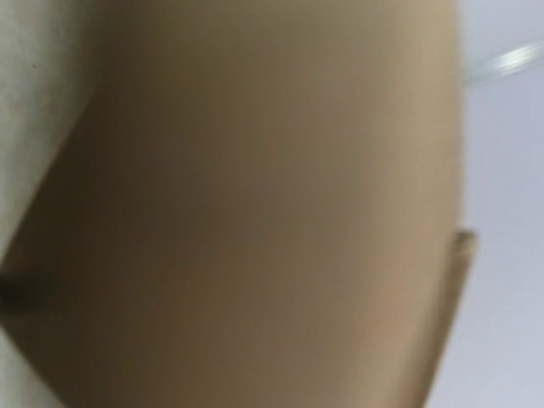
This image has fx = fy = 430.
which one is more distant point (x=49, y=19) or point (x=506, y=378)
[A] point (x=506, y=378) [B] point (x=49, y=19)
A
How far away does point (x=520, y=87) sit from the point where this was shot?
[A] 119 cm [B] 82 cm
B
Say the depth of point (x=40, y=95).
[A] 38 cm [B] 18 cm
A
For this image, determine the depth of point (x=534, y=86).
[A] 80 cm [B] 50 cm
A
